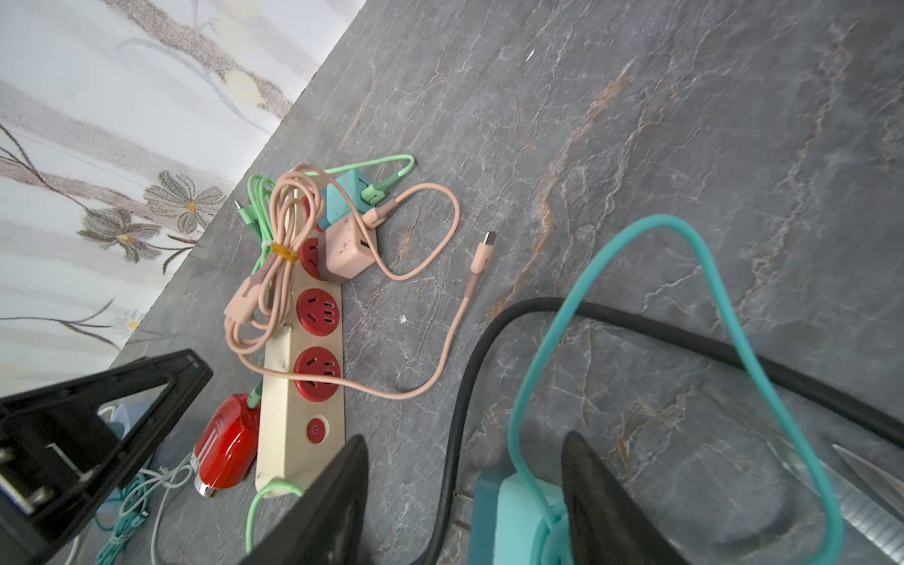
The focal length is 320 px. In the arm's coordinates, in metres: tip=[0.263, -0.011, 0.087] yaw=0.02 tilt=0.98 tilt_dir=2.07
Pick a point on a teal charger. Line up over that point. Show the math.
Teal charger: at (514, 518)
Where the gripper would land: (550, 436)
Error right in the image ≈ -0.009 m
Error up in the image ≈ -0.028 m
Image right, in the arm's axes = (cos(yaw), sin(yaw)) = (cos(0.02), sin(0.02)) = (1.000, 0.020)
Image up, in the arm's axes = (-sin(yaw), cos(yaw)) = (-0.020, 1.000)
Move = error right * image right + error up * image up = -0.009 * (1.000, 0.020) + (-0.028) * (-0.020, 1.000) = (-0.008, -0.028) m
Goal = tip + move = (0.263, -0.011) + (-0.008, -0.028) = (0.255, -0.039) m
Distance to move = sqrt((-0.008)^2 + (-0.028)^2) = 0.029 m
Lined up to begin with (within 0.02 m)? 0.029 >= 0.02, so no
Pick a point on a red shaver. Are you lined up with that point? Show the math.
Red shaver: at (227, 442)
Where the gripper would land: (550, 436)
Error right in the image ≈ -0.263 m
Error up in the image ≈ -0.018 m
Image right, in the arm's axes = (cos(yaw), sin(yaw)) = (cos(0.02), sin(0.02)) = (1.000, 0.020)
Image up, in the arm's axes = (-sin(yaw), cos(yaw)) = (-0.020, 1.000)
Move = error right * image right + error up * image up = -0.263 * (1.000, 0.020) + (-0.018) * (-0.020, 1.000) = (-0.263, -0.023) m
Goal = tip + move = (0.263, -0.011) + (-0.263, -0.023) = (0.000, -0.034) m
Distance to move = sqrt((-0.263)^2 + (-0.023)^2) = 0.264 m
Lined up (within 0.02 m)? 0.264 >= 0.02, so no
